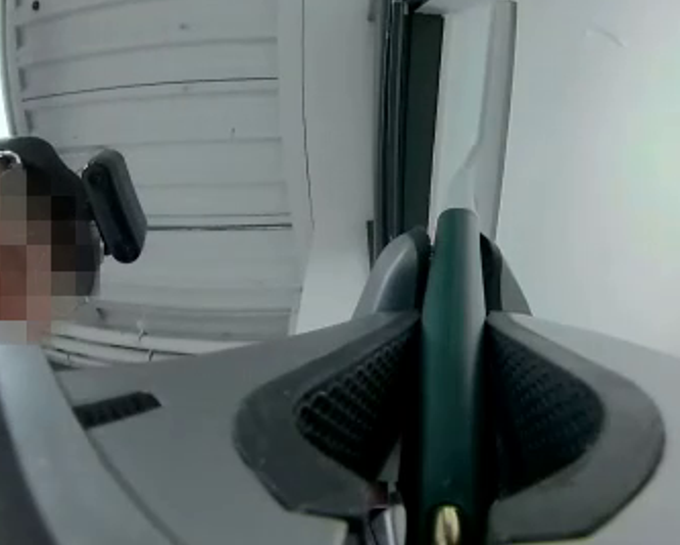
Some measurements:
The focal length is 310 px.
The distance of the surface at [305, 209] from the surface at [319, 66] is about 0.68 m.
In this photo, of the surface at [184, 60] and the surface at [319, 66], the more distant one is the surface at [184, 60].
The picture puts the surface at [342, 270] at a depth of 1.24 m.
In the real scene, the surface at [184, 60] and the surface at [295, 45] are separated by 0.64 m, point to point.
Relative to the camera, the surface at [258, 101] sits at a depth of 1.41 m.
From the viewpoint of this photo, the surface at [209, 284] is 2.15 m away.
